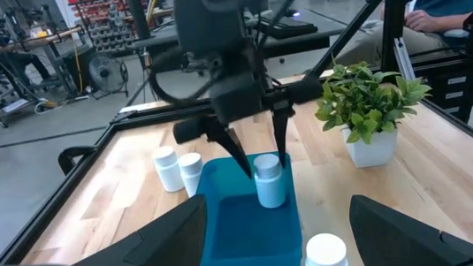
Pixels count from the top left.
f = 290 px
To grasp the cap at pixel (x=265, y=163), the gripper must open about 1.3 in.
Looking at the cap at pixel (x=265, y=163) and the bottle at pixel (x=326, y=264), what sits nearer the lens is the bottle.
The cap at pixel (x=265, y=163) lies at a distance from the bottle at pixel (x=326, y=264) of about 6.4 in.
